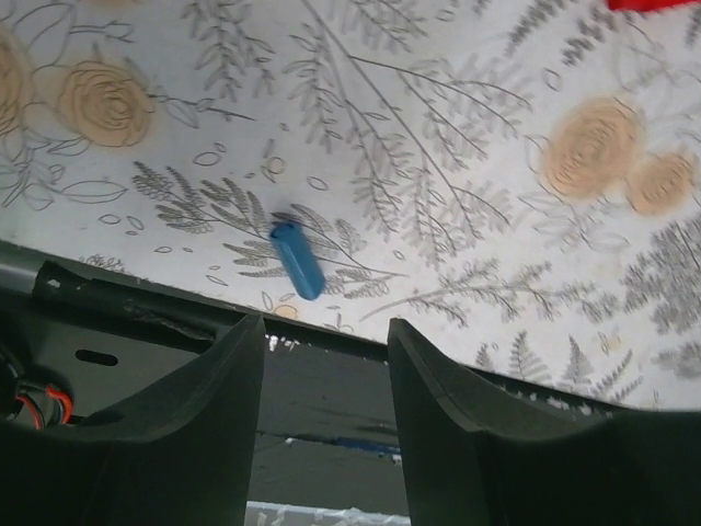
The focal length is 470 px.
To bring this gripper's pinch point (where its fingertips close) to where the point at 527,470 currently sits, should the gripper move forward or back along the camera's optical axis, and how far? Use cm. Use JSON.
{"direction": "back", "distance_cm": 10.1}

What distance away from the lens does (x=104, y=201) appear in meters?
0.16

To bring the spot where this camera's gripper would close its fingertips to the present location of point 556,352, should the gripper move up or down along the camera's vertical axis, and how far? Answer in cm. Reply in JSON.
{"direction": "down", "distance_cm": 2.6}

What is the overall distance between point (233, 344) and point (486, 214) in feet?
0.40

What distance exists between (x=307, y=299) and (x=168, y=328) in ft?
0.20

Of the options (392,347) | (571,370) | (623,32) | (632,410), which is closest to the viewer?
(392,347)

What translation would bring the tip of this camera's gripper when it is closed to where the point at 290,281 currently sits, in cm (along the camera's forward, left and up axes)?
(4.5, 1.8, 1.3)

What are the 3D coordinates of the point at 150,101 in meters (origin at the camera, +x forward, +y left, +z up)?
(0.147, 0.064, 0.051)

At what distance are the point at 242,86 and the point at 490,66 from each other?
8.3cm

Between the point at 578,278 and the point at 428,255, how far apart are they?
0.08m

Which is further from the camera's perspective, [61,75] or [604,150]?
[604,150]

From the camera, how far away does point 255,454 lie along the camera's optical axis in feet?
0.81

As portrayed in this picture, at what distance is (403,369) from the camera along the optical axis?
11.3 cm

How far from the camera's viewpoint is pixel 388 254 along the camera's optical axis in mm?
195

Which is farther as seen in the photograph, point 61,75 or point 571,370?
point 571,370

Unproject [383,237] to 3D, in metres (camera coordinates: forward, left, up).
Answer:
(0.190, -0.013, 0.010)

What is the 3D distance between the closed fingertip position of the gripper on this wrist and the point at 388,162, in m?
0.07

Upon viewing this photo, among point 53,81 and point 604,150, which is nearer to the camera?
point 53,81

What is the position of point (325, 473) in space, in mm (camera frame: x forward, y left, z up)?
(265, 14, -120)

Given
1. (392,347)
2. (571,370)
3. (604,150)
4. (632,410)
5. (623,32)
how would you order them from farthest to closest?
(632,410)
(571,370)
(604,150)
(623,32)
(392,347)

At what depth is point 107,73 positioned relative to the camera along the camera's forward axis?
5.55 inches

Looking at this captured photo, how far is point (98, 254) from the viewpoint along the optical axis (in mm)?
173

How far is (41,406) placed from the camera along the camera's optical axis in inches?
7.76

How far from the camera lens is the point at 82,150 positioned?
0.498ft

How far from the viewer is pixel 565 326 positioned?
0.24 meters

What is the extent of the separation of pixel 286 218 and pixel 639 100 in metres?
0.14

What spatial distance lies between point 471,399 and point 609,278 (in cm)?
17.3
